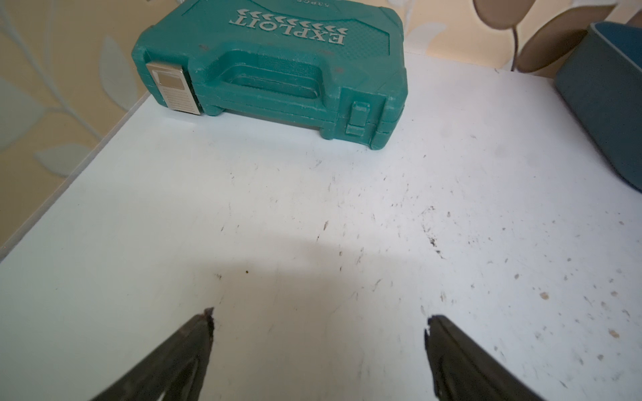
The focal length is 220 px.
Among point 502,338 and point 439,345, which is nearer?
point 439,345

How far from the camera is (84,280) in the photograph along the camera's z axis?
14.4cm

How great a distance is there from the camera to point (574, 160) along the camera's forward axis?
0.824 ft

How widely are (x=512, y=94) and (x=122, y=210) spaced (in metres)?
0.468

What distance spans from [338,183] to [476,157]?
0.157 m

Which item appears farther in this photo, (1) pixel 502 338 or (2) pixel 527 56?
(2) pixel 527 56

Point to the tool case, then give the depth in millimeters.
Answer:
(270, 80), 221 millimeters

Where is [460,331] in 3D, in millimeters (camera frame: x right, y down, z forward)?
(50, 45, 81)

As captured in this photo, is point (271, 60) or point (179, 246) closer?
point (179, 246)

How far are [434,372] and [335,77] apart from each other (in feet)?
0.638

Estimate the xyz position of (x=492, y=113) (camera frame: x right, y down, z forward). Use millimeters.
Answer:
(219, -101, 285)

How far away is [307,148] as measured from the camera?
222 mm

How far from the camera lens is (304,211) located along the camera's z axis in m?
0.185

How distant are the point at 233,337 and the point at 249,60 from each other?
0.214 metres

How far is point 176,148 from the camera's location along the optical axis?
207 mm

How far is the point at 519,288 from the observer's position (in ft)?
0.550

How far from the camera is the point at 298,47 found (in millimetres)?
210

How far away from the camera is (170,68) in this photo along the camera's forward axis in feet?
0.619
